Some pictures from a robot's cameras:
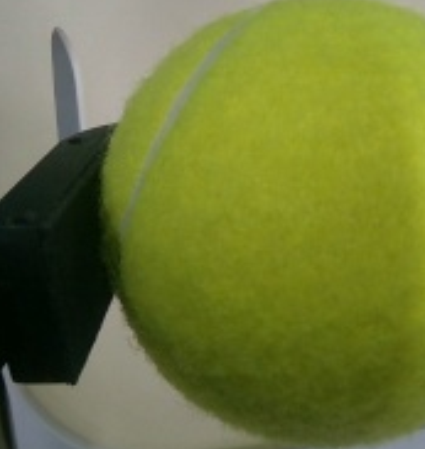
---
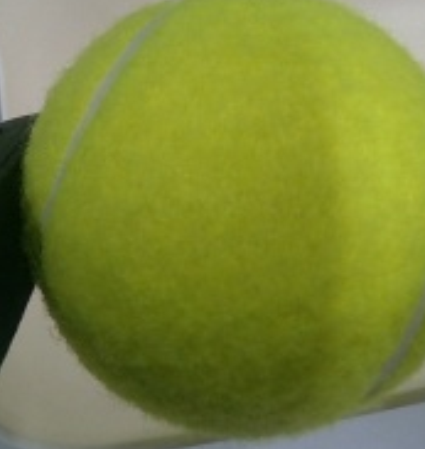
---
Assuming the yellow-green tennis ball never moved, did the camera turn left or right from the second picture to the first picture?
left
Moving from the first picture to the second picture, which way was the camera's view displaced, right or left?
right
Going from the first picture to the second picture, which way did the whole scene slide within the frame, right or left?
left
